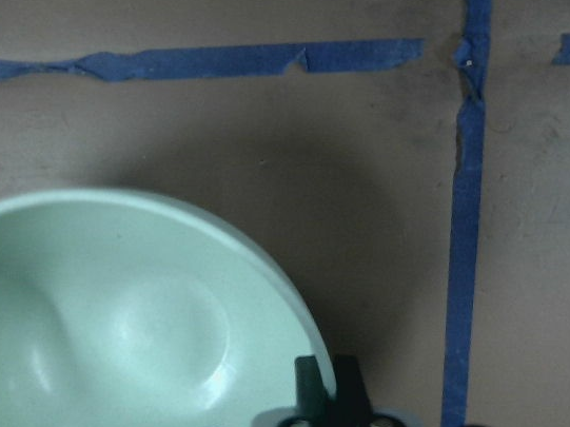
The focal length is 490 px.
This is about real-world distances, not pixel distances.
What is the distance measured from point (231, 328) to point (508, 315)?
10.6 cm

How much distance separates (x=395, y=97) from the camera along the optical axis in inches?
6.56

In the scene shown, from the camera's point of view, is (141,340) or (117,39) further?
(141,340)

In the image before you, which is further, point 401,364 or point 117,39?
point 401,364

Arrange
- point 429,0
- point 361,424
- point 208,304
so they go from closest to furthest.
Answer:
point 361,424
point 429,0
point 208,304

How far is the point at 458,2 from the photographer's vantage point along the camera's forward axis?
15.8 cm

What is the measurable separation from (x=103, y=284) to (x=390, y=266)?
0.107 metres

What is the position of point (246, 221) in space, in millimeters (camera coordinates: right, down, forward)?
(-14, 3, 180)

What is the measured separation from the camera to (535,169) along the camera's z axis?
172 mm

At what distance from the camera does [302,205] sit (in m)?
0.177

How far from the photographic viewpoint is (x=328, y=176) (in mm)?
174

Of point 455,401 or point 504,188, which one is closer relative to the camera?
point 504,188

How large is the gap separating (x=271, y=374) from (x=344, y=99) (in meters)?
0.100

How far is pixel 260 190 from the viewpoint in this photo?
17.6 centimetres

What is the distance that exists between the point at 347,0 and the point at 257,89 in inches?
1.63

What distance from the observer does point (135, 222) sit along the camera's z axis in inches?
6.65

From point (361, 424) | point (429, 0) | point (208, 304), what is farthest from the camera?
point (208, 304)

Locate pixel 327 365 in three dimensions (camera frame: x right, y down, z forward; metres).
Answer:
(0.012, 0.043, 0.138)

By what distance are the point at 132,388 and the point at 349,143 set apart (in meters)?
0.126

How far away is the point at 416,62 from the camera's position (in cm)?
16.4

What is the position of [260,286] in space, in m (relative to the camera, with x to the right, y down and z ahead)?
(-0.008, 0.025, 0.166)

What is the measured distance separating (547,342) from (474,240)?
0.053 m

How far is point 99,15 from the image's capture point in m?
0.163
